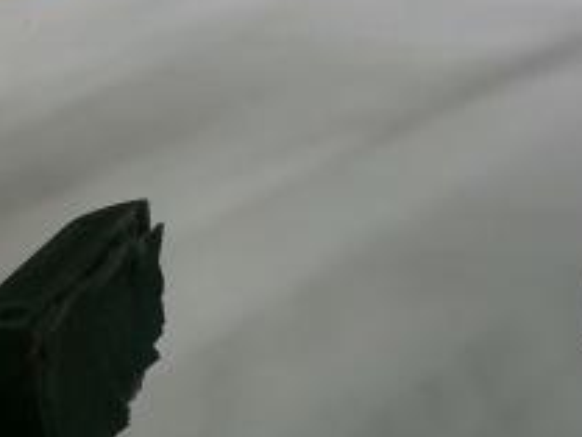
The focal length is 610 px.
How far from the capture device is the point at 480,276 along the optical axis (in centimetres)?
20.8

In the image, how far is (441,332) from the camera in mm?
193

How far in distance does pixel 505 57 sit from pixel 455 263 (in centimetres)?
14.8

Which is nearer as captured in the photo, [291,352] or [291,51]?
[291,352]

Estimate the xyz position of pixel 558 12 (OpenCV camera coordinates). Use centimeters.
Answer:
(15.4, -11.9, 33.9)

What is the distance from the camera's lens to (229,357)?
0.627ft

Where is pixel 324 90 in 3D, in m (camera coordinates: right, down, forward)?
(0.017, -0.062, 0.294)

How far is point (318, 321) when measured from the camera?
199mm

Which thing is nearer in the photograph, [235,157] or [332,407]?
[332,407]

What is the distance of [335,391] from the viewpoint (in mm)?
181

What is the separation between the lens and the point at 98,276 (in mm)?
78

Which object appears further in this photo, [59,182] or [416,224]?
[59,182]

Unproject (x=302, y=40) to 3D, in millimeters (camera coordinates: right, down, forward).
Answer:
(6, -97, 330)

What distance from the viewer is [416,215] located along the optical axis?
0.231 meters

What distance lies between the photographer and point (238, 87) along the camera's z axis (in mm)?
299

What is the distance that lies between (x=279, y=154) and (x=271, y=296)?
0.251 feet

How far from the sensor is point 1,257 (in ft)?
0.745

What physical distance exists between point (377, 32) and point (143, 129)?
0.141m

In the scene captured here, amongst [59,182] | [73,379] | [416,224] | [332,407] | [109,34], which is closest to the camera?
[73,379]

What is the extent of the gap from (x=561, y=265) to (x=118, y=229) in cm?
17.1

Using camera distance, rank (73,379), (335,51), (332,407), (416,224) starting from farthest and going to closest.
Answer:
(335,51) → (416,224) → (332,407) → (73,379)

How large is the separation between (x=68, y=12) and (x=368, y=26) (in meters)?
0.178

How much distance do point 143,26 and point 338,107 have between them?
0.447 ft
